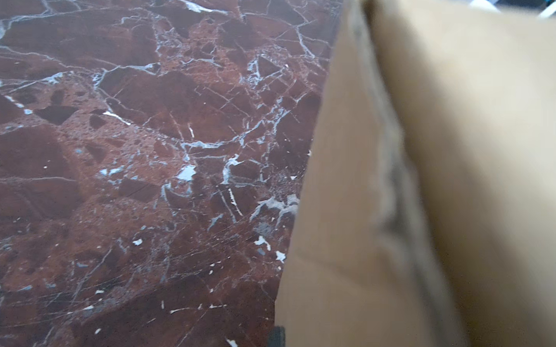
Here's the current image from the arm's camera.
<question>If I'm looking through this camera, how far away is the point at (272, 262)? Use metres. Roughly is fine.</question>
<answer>0.25 m</answer>
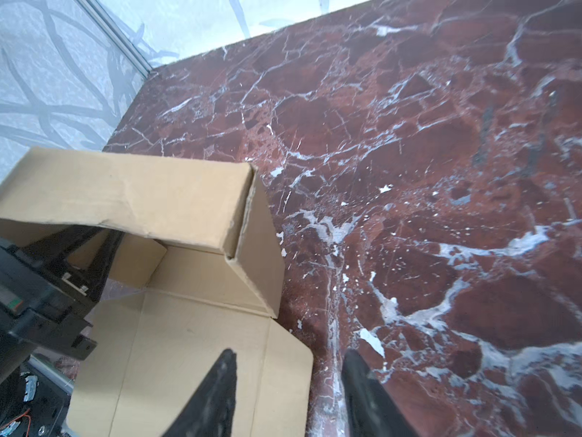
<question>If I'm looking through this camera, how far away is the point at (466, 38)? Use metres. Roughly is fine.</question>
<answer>0.35 m</answer>
